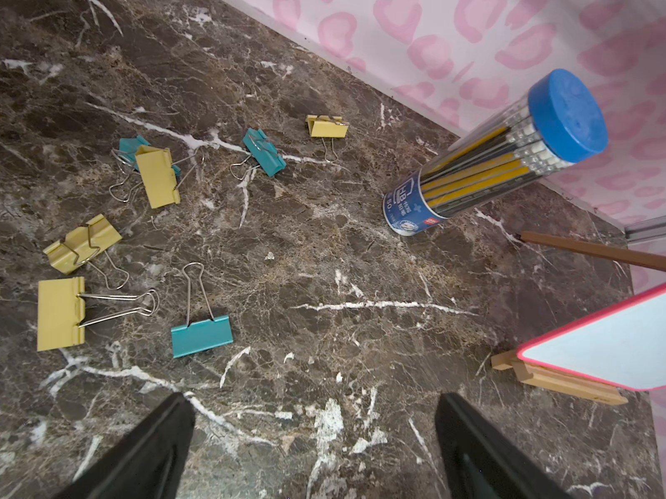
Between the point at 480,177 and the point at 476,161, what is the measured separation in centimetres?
1.4

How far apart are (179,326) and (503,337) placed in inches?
16.93

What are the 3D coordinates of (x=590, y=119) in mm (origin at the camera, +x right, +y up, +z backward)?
(190, 91, -221)

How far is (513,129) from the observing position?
236 mm

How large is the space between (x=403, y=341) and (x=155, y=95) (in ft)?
1.270

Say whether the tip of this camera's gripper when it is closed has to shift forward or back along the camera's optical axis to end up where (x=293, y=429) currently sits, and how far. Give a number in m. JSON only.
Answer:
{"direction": "forward", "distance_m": 0.180}

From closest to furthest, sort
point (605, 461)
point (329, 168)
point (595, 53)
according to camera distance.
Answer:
point (329, 168), point (595, 53), point (605, 461)

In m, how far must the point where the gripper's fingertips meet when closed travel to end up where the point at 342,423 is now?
0.236

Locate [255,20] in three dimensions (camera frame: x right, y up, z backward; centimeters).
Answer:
(-10.5, 28.8, -36.8)

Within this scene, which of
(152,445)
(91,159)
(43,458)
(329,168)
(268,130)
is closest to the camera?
(152,445)

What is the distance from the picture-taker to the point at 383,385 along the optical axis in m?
0.327

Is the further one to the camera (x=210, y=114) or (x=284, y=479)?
(x=210, y=114)

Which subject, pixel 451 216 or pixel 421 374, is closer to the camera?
pixel 451 216

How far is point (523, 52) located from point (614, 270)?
1.518 feet

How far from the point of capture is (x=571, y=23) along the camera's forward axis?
36.7 centimetres

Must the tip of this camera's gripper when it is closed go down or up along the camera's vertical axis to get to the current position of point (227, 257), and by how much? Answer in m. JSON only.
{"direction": "up", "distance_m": 0.042}

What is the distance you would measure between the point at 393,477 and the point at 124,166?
0.412m

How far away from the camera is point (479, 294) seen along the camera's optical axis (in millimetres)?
426

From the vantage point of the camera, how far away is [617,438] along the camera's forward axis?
1.590 feet

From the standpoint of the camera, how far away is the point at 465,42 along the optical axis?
0.400 metres

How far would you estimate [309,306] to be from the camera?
1.015 ft

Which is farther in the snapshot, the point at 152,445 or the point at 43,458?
the point at 43,458

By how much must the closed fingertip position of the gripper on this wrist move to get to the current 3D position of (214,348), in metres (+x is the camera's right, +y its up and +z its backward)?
(-0.107, -0.038, -0.165)

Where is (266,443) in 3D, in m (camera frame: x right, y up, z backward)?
(-0.064, -0.173, -0.262)

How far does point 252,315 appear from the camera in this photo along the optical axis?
282mm

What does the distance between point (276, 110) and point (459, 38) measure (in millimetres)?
272

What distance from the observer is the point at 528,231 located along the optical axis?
491mm
